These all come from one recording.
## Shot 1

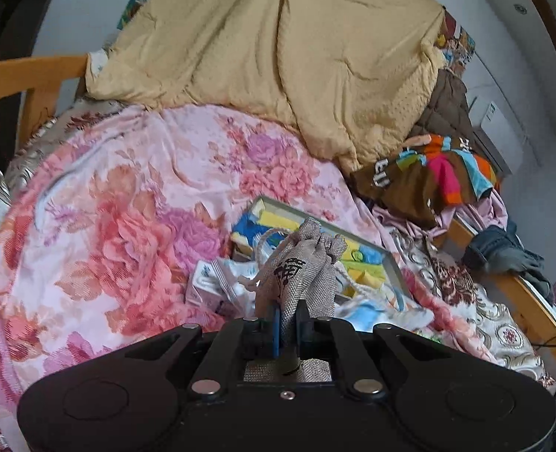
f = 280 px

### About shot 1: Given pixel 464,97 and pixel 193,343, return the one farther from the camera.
pixel 464,97

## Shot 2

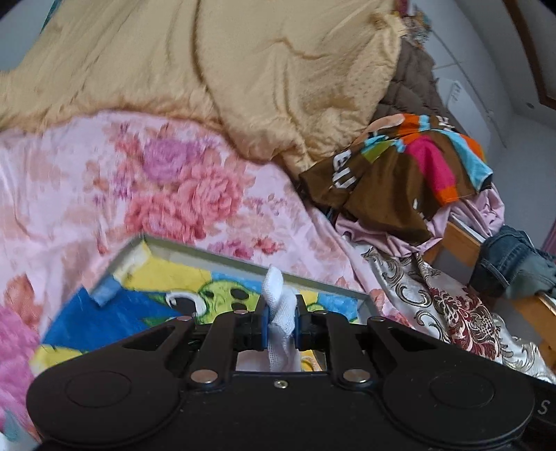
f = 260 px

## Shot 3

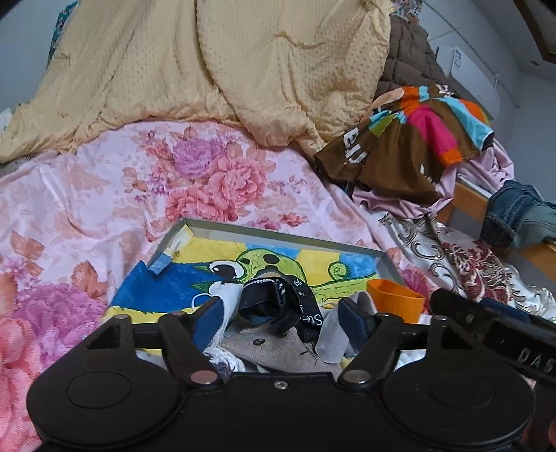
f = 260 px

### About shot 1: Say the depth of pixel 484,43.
47.7 inches

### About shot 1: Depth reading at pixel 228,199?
20.1 inches

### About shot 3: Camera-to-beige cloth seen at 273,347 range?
7.8 inches

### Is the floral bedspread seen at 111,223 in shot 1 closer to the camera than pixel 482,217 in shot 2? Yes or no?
yes

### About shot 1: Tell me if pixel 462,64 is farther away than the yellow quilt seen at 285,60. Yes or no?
yes

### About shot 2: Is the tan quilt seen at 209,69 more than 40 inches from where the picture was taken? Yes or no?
no

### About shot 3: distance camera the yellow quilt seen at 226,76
25.9 inches

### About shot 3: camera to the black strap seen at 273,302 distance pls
8.8 inches

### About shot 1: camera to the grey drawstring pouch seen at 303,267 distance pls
5.9 inches

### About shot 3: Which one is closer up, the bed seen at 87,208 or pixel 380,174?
the bed seen at 87,208

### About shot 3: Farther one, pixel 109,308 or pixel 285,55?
pixel 285,55

